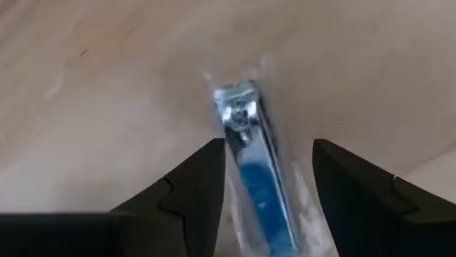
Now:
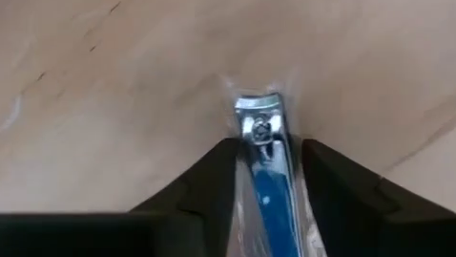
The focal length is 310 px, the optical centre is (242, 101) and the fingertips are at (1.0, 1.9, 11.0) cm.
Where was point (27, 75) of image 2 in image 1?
[72, 50]
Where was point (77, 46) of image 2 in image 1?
[117, 27]
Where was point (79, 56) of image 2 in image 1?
[118, 37]
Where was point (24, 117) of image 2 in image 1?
[65, 87]
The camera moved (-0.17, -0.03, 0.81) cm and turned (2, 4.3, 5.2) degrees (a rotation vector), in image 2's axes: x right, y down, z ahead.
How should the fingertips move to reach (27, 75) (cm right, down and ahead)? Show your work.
Match in image 1: (72, 50)
Lens distortion: small
Corrected for the turn = (72, 50) rotated by (-2, -4.3, -5.2) degrees = (38, 76)
Disparity in x = 38 − 27 = 11 px
Pixels from centre = 38 − 242 = -204 px
Depth = (focal length × move right − pixels from centre × move ahead) / disparity = (310 × (-0.17) − (-204) × 0.81) / 11 = (-52.7 − (-165.24)) / 11 = 112.54 / 11 = 10.2 cm
Right of the camera = (x − centre x) × depth / focal length = (27 − 242) × 10.2 / 310 = -7.1 cm
Down from the camera = (y − centre y) × depth / focal length = (75 − 101) × 10.2 / 310 = -0.9 cm
From the fingertips = (right, down, depth) − fingertips = (-7.1, -0.9, 10.2) − (1.0, 1.9, 11.0) = (-8.1, -2.8, -0.8) cm
Between the fingers? no
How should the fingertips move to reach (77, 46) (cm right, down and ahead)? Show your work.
Match in image 1: (117, 27)
Lens distortion: small
Corrected for the turn = (117, 27) rotated by (-2, -4.3, -5.2) degrees = (84, 49)
Disparity in x = 84 − 77 = 7 px, too small to triangulate
Estimated depth ≈ 9.3 cm
Right of the camera = (x − centre x) × depth / focal length = (77 − 242) × 9.3 / 310 = -5.0 cm
Down from the camera = (y − centre y) × depth / focal length = (46 − 101) × 9.3 / 310 = -1.7 cm
From the fingertips = (right, down, depth) − fingertips = (-5.0, -1.7, 9.3) − (1.0, 1.9, 11.0) = (-6.0, -3.6, -1.7) cm
Between the fingers? no
